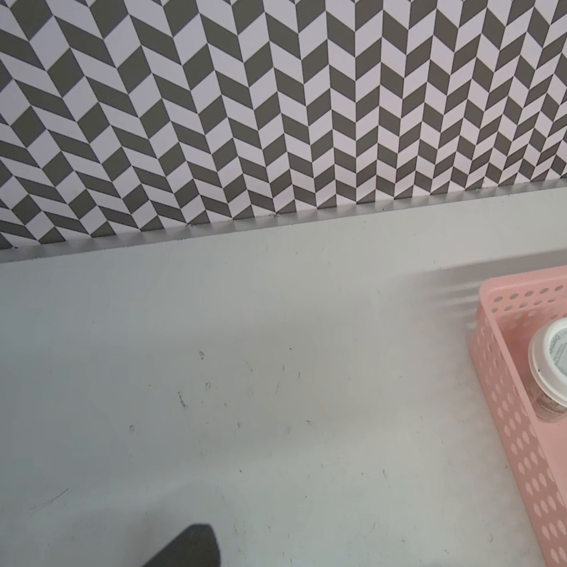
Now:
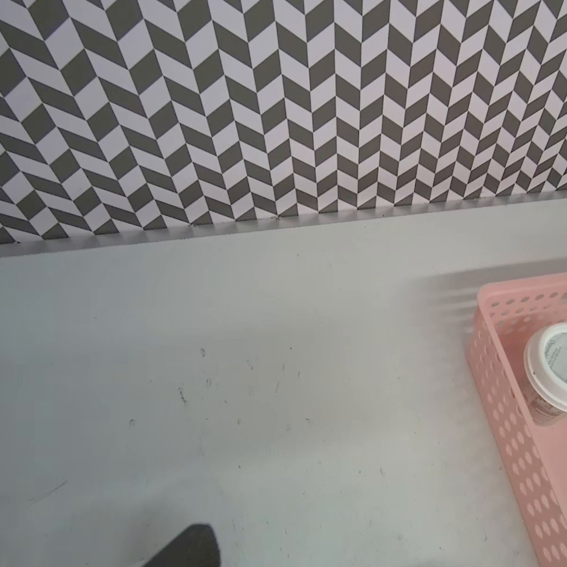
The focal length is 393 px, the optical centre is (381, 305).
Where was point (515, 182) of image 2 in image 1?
[518, 171]
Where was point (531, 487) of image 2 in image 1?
[537, 488]
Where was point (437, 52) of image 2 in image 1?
[433, 39]
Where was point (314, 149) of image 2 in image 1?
[310, 143]
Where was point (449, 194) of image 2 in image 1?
[450, 185]
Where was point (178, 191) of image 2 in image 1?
[173, 190]
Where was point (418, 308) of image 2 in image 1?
[420, 304]
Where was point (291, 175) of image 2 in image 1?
[288, 171]
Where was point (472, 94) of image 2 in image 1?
[471, 81]
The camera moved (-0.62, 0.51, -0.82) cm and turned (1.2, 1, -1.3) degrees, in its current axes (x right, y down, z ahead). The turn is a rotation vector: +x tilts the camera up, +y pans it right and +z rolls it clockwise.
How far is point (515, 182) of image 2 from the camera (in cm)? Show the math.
In image 1: (518, 171)
Lens distortion: small, but non-square pixels can throw off triangulation
Estimated depth ≈ 55.2 cm
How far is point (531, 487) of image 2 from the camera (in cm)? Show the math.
In image 1: (537, 488)
Lens distortion: small, but non-square pixels can throw off triangulation
Estimated depth ≈ 29.3 cm
